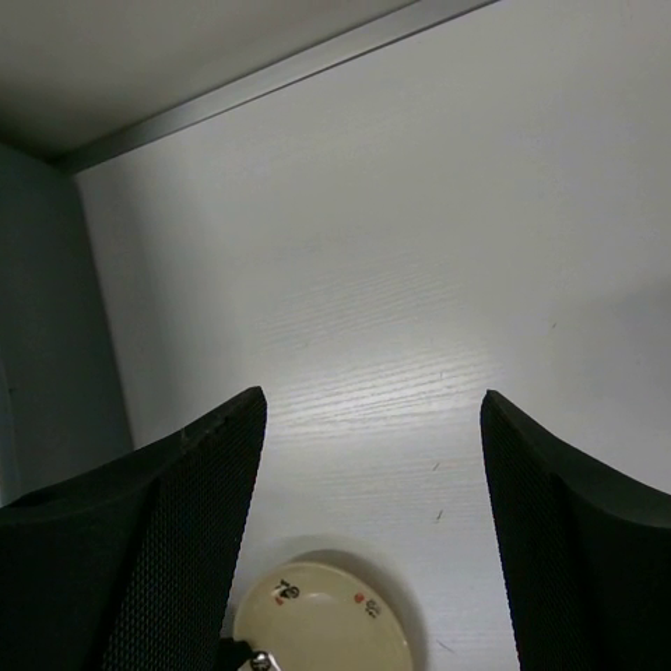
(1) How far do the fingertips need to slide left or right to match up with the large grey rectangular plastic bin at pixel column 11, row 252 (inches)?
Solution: left 11.3
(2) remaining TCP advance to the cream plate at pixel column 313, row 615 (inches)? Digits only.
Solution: 1.0
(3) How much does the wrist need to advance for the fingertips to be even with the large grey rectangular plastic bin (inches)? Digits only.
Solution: 9.0
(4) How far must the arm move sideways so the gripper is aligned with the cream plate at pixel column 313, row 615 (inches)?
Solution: left 2.3
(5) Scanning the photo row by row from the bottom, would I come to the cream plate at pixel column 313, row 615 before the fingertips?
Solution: yes
